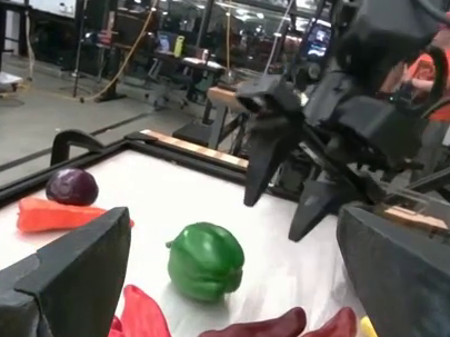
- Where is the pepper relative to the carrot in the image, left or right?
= right
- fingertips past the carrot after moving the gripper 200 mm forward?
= No.
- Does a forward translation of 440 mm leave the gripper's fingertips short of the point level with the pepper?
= No.
